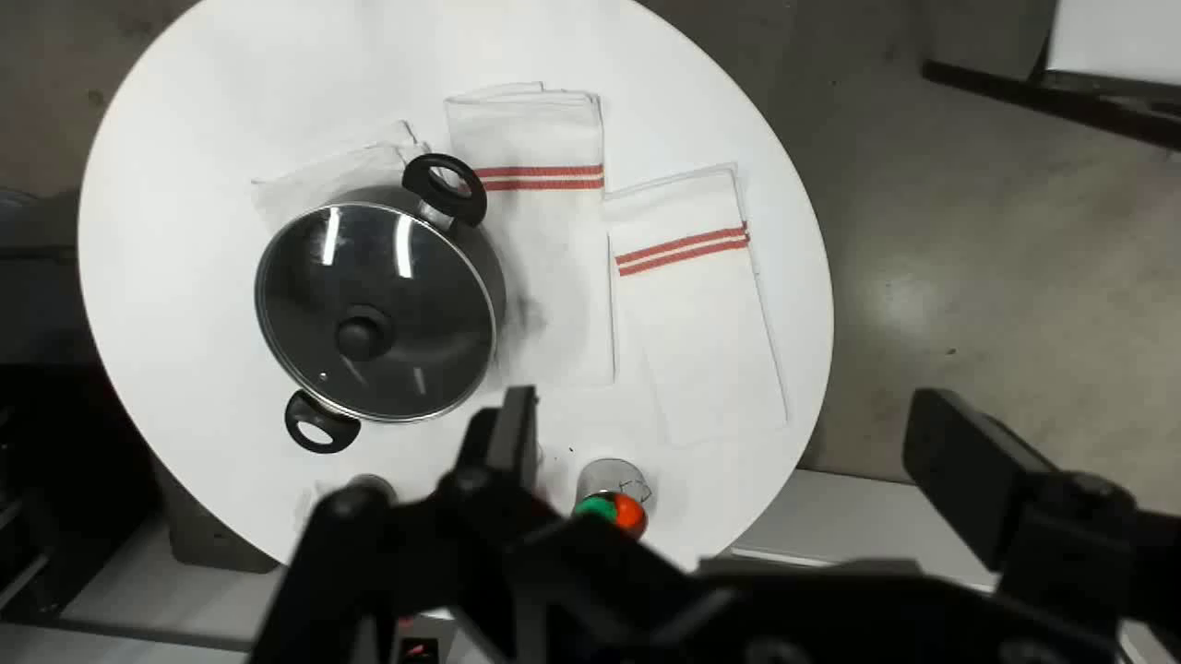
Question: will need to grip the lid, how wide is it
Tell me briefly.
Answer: My estimate is 241 mm.

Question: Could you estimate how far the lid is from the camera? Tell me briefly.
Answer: 653 mm from the camera.

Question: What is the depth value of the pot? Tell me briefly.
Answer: About 686 mm from the camera.

